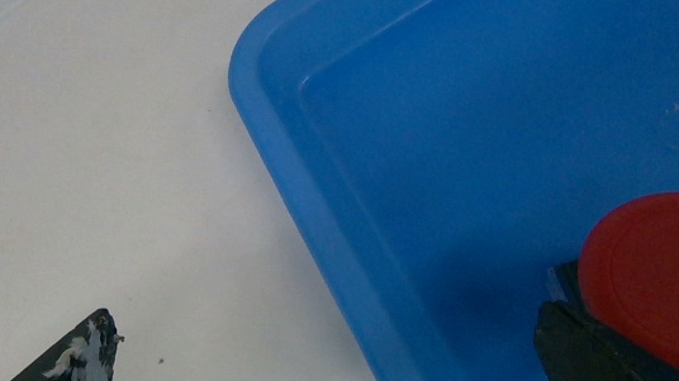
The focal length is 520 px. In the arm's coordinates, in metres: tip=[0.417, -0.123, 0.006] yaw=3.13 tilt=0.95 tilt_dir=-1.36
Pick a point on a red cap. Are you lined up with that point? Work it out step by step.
Red cap: at (634, 274)
Going straight down, the gripper lands at: (384, 357)
Gap right in the picture: about 0.061 m
Gap up in the picture: about 0.010 m
Picture right, in the arm's axes = (cos(yaw), sin(yaw)) = (cos(3.13), sin(3.13)) = (-1.000, 0.012)
Picture up, in the arm's axes = (-sin(yaw), cos(yaw)) = (-0.012, -1.000)
Move = gap right * picture right + gap up * picture up = 0.061 * (-1.000, 0.012) + 0.010 * (-0.012, -1.000) = (-0.061, -0.009) m
Goal = tip + move = (0.417, -0.123) + (-0.061, -0.009) = (0.356, -0.132) m
Length of the move = sqrt((-0.061)^2 + (-0.009)^2) = 0.062 m
Lined up (within 0.02 m)? 0.062 >= 0.02, so no
